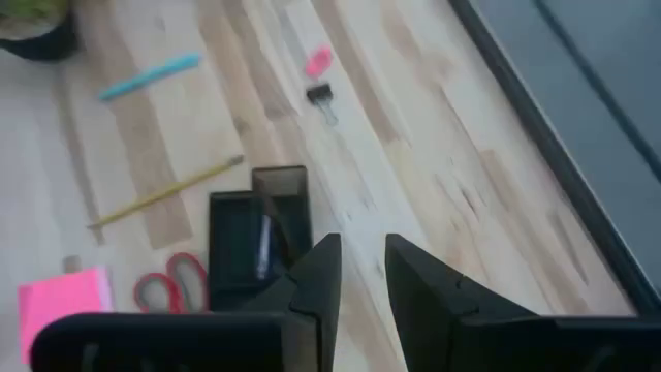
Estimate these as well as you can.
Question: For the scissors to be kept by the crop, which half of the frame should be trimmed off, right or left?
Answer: right

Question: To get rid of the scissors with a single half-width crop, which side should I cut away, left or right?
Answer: left

